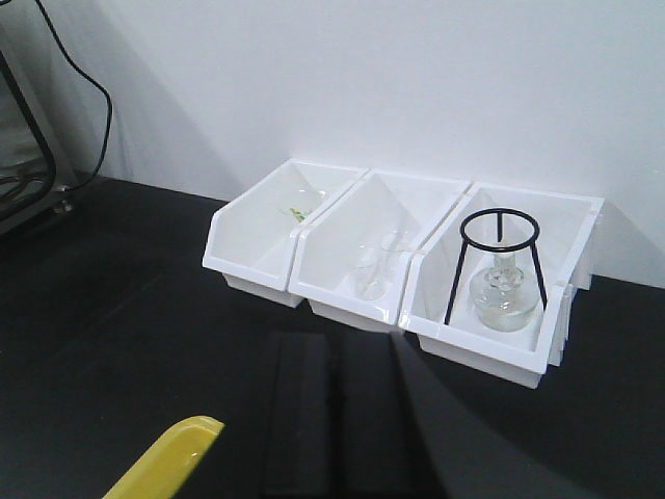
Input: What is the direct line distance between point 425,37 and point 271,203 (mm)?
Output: ~335 mm
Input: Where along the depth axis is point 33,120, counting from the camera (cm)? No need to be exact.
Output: ~99 cm
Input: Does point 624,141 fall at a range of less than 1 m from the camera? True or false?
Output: True
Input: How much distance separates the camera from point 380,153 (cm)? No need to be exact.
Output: ~74 cm
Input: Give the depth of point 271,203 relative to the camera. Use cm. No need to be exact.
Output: ~80 cm
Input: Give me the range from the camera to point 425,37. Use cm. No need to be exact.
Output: ~61 cm
